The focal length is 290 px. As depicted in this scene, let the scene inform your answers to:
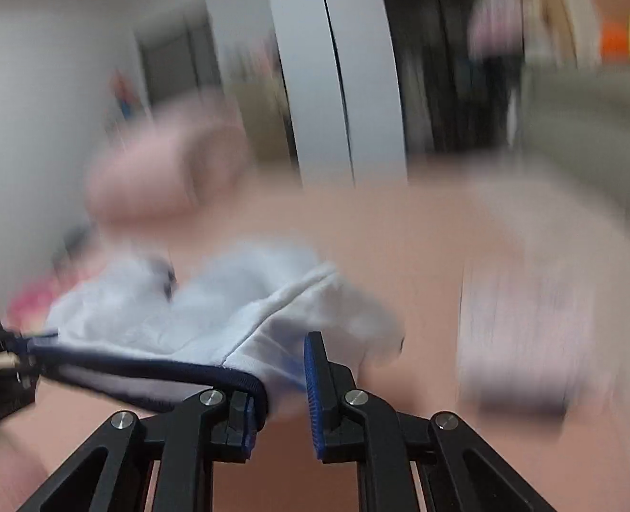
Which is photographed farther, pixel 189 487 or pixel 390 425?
pixel 390 425

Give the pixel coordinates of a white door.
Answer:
[368,74]

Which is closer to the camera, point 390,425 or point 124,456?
point 124,456

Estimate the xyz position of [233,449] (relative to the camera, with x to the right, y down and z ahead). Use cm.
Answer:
(-2.0, 5.1, 6.3)

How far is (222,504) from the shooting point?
24.9 cm

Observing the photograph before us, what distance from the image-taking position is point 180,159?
0.829 metres

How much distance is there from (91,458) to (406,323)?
19.78 inches

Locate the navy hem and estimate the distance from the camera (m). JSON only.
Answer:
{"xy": [147, 368], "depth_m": 0.104}

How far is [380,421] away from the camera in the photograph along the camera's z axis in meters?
0.069

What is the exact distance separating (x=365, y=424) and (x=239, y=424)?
0.114 feet

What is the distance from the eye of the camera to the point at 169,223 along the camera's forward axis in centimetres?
90.9

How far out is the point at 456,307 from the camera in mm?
505

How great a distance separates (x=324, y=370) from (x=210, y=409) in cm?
4.1

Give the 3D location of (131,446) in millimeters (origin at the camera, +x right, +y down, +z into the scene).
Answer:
(-45, 48, 52)

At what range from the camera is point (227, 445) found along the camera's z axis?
0.063 m

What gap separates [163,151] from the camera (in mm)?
804

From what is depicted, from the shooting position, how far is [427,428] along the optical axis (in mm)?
69

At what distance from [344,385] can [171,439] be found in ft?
0.183
